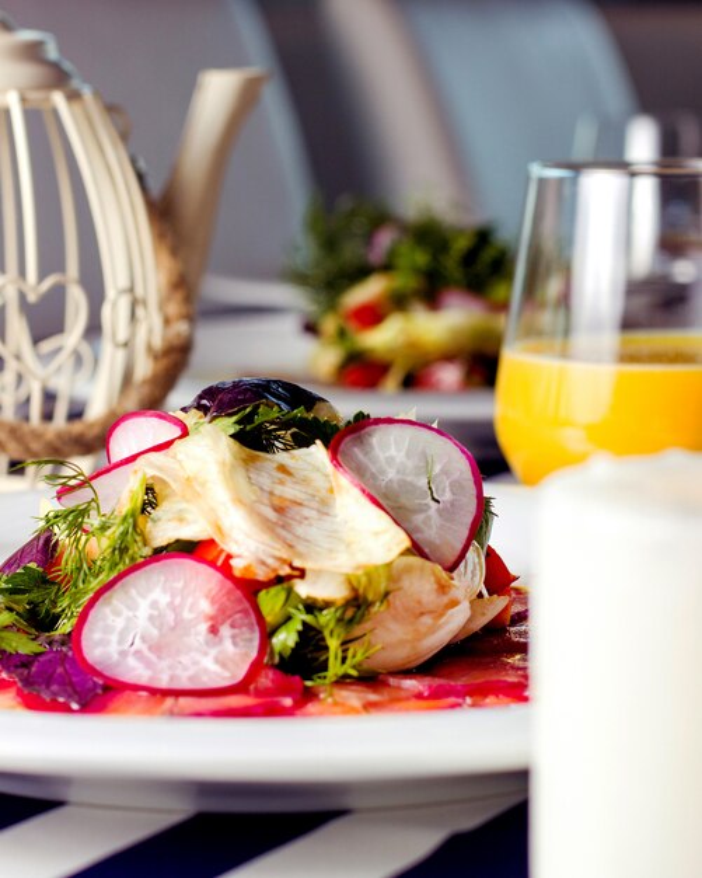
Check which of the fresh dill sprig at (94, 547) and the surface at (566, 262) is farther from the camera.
the surface at (566, 262)
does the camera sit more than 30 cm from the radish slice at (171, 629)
yes
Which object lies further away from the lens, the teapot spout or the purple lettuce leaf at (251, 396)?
the teapot spout
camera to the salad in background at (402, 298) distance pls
around 93.9 cm
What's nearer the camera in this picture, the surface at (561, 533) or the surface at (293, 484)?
the surface at (561, 533)
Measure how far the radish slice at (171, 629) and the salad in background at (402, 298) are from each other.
around 48.6 cm
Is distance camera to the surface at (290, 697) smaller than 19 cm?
no
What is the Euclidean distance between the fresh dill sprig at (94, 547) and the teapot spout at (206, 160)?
around 29.1 cm
